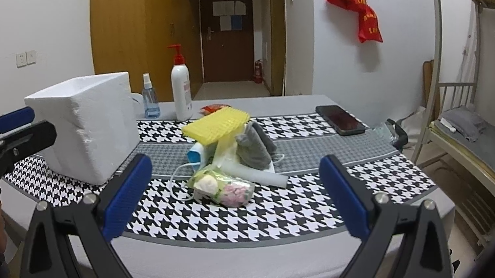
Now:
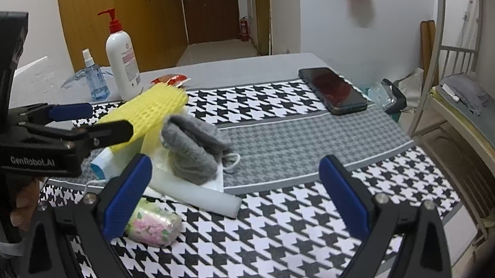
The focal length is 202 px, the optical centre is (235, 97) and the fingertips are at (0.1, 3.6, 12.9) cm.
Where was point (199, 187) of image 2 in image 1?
[260, 171]
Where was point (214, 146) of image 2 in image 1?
[269, 147]
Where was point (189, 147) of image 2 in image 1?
[260, 142]
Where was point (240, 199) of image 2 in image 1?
[287, 178]
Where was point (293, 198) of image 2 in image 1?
[318, 178]
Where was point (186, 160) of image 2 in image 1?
[254, 152]
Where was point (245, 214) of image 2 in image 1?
[290, 186]
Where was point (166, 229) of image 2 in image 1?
[248, 189]
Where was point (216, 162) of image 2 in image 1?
[270, 157]
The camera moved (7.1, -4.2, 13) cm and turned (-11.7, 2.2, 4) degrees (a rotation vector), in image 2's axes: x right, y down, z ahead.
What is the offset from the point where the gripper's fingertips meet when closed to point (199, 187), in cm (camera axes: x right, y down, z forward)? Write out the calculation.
In image 1: (260, 171)
Lens distortion: small
Without the rotation = (260, 171) rotated by (11.7, -2.2, -4) degrees = (255, 125)
Shift in y = 125 − 187 = -62 px
Pixels from centre = 125 − 97 = 28 px
Depth = (focal length × move down − pixels from centre × move ahead) ÷ shift = (202 × (-4.2) − 28 × 13) ÷ (-62) = (-848.4 − 364) ÷ (-62) = -1212.4 ÷ (-62) = 19.6 cm
Right of the camera ≈ -3.8 cm
Down from the camera ≈ 9.5 cm
From the fingertips = (right, down, depth) − fingertips = (-3.8, 9.5, 19.6) − (0.1, 3.6, 12.9) = (-3.9, 5.9, 6.7) cm
If I closed now, would that point be between the fingertips? no
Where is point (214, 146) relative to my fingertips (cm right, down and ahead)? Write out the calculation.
In image 1: (269, 147)
Lens distortion: small
Without the rotation = (269, 147) rotated by (11.7, -2.2, -4) degrees = (262, 103)
Shift in x = 262 − 214 = 48 px
Pixels from centre = 262 − 235 = 27 px
Depth = (focal length × move right − pixels from centre × move ahead) ÷ shift = (202 × 7.1 − 27 × 13) ÷ 48 = (1434.2 − 351) ÷ 48 = 1083.2 ÷ 48 = 22.6 cm
Right of the camera = (x − centre x) × depth ÷ focal length = (214 − 235) × 22.6 ÷ 202 = -2.3 cm
Down from the camera = (y − centre y) × depth ÷ focal length = (146 − 97) × 22.6 ÷ 202 = 5.5 cm
From the fingertips = (right, down, depth) − fingertips = (-2.3, 5.5, 22.6) − (0.1, 3.6, 12.9) = (-2.4, 1.9, 9.7) cm
If I closed now, would that point be between the fingertips? no
